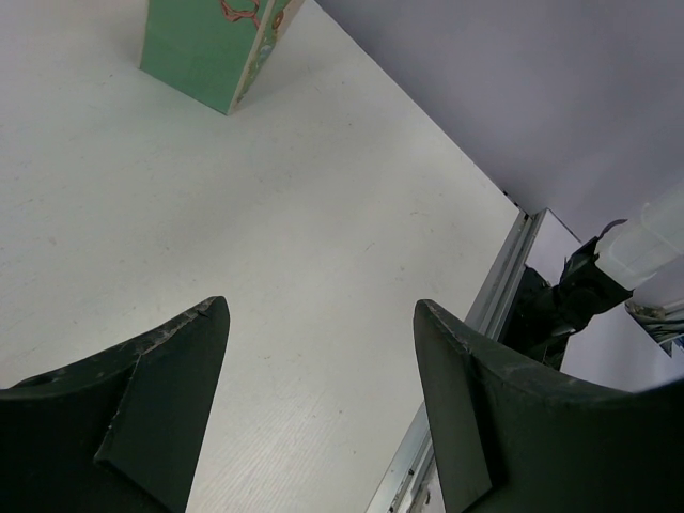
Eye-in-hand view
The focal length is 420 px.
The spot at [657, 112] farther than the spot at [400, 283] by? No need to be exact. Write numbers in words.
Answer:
one hundred ten millimetres
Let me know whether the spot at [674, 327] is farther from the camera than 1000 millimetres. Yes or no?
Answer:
no
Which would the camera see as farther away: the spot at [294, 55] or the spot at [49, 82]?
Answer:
the spot at [294, 55]
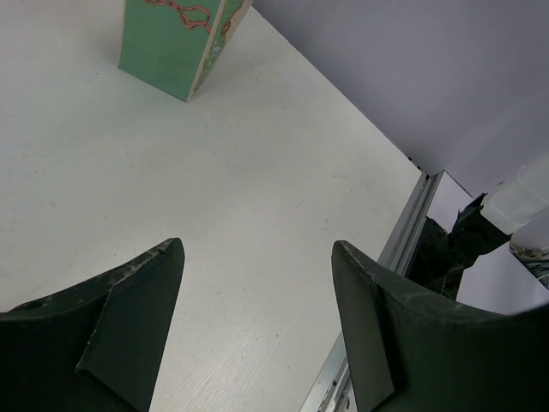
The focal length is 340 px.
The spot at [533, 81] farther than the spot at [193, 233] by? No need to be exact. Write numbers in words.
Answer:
one hundred ninety-eight millimetres
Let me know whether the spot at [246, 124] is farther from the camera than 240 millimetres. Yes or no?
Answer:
yes
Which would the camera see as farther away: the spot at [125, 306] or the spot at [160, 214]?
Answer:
the spot at [160, 214]
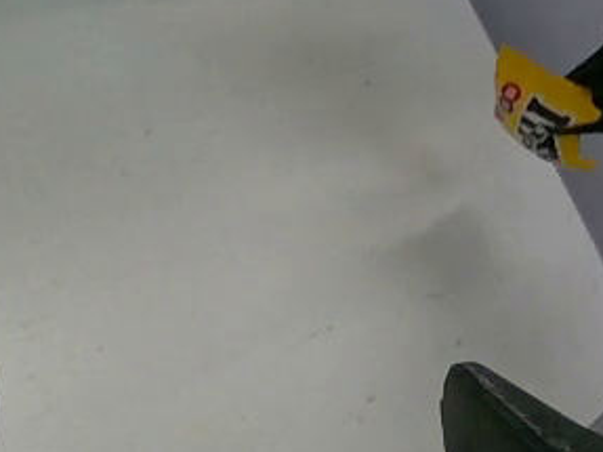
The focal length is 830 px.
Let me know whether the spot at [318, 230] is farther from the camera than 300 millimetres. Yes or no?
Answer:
yes
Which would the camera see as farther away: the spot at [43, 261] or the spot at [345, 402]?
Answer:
the spot at [345, 402]
